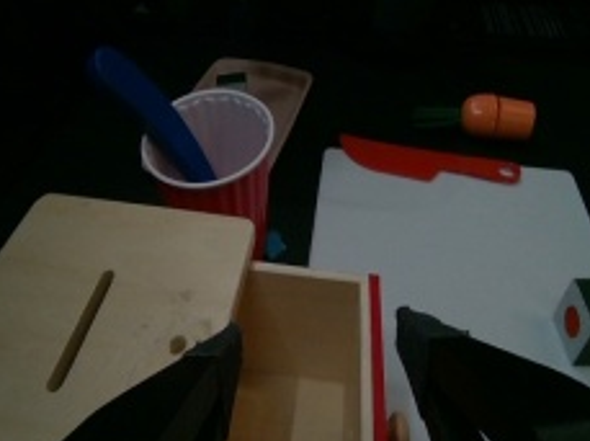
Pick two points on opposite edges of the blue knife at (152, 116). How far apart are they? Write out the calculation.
Actual span ≈ 2.6 cm
Edges: (143, 125), (170, 101)
Span in pixels = sqrt((170 - 143)^2 + (125 - 101)^2) = 36 px
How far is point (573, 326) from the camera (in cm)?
28.4
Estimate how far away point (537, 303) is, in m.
0.318
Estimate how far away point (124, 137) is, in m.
0.463
